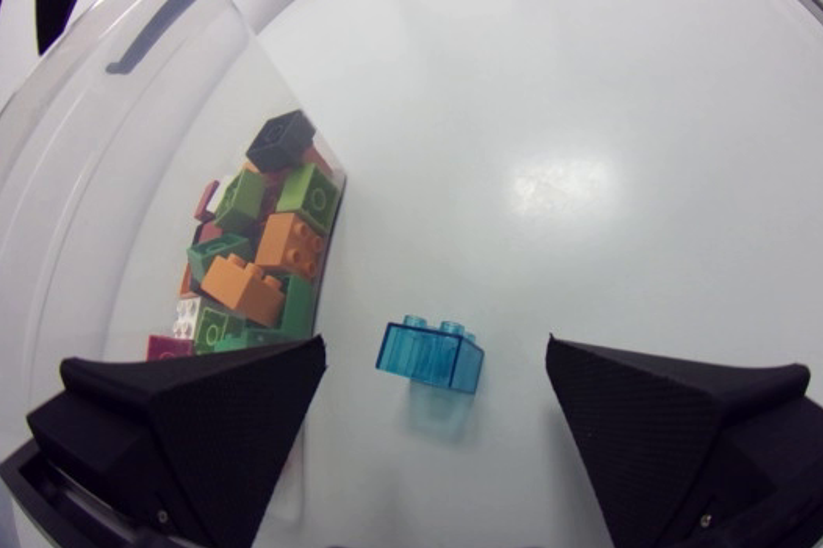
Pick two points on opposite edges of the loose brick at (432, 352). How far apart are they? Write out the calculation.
Physical size ≈ 2.2 cm
Endpoints: (424, 384), (439, 326)
Size in pixels = √((439 − 424)² + (384 − 326)²) = 60 px
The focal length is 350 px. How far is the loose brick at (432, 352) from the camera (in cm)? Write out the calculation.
Distance from the camera = focal length × physical size ÷ size in pixels = 350 × 2.2 ÷ 60 = 12.8 cm
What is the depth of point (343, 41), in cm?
34.1
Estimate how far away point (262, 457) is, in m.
0.057
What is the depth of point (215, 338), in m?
0.119
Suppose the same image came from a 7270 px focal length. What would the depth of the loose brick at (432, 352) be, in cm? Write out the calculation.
Distance from the camera = focal length × physical size ÷ size in pixels = 7270 × 2.2 ÷ 60 = 266.6 cm
